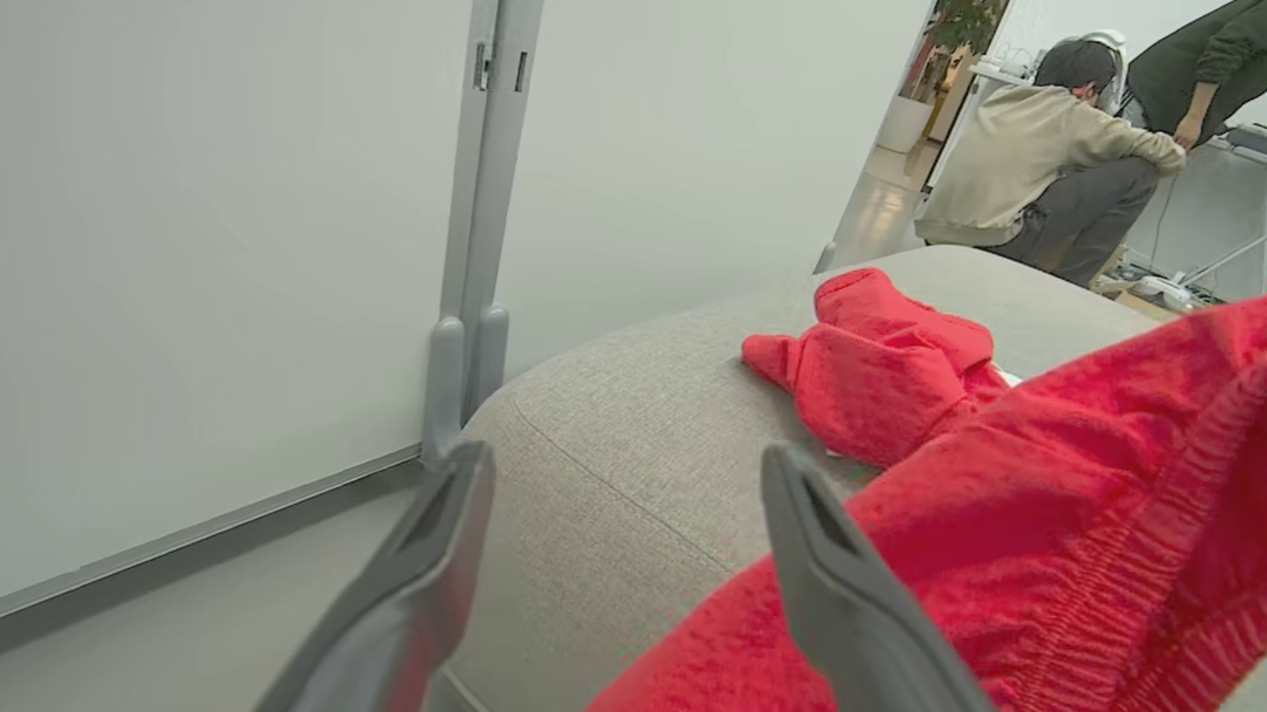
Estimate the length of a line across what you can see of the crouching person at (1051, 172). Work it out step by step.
Real size ≈ 54.1 cm
Edge pixels: (975, 112), (1127, 232)
Size in pixels = √((1127 − 975)² + (232 − 112)²) = 194 px
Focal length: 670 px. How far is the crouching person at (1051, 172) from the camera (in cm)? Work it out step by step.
Distance = focal length × real size ÷ size in pixels = 670 × 54.1 ÷ 194 = 186.8 cm
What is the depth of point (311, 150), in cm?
50.5
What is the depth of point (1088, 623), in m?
0.140
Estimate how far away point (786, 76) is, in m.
0.953
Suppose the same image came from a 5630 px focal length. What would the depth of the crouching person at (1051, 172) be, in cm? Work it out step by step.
Distance = focal length × real size ÷ size in pixels = 5630 × 54.1 ÷ 194 = 1570.0 cm
